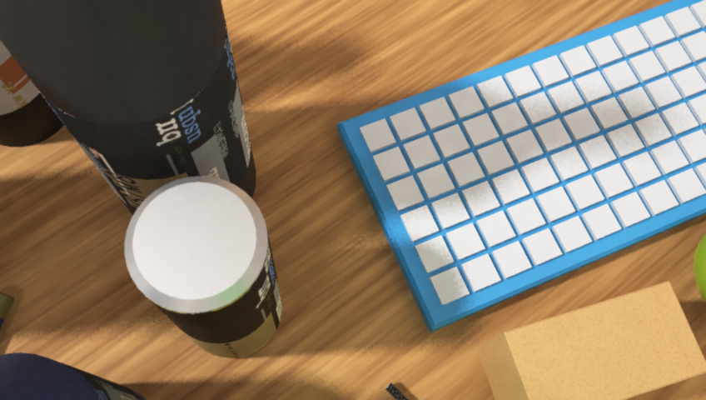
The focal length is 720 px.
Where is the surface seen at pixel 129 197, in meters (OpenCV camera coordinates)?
(-0.107, -0.001, 0.344)

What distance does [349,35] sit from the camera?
17.80 inches

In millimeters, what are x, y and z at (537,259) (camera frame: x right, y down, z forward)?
(100, 32, 391)

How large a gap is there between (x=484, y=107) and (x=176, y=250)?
0.227 meters

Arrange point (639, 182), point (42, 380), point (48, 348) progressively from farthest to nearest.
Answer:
point (639, 182)
point (48, 348)
point (42, 380)

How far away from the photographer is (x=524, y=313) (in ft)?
1.305

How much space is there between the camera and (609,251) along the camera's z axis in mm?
399

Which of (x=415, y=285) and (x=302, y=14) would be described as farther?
(x=302, y=14)

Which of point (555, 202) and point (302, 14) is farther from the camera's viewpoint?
point (302, 14)

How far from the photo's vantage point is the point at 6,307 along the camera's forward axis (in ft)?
1.234

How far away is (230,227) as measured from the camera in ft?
0.874

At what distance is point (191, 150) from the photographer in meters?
0.298

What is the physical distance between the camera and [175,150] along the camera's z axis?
0.954 feet

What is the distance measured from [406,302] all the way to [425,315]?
0.052 ft

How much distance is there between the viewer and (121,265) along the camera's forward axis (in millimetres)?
396

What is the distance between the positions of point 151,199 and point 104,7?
8.1cm

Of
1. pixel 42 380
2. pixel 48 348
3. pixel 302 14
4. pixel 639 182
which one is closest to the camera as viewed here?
pixel 42 380

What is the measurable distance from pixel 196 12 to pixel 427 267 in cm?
20.2

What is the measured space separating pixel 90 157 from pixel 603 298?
11.02 inches

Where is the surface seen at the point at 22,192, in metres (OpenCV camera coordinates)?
(-0.187, -0.004, 0.407)

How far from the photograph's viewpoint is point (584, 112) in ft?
1.387

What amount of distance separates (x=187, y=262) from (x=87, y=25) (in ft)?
0.297

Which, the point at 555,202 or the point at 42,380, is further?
the point at 555,202
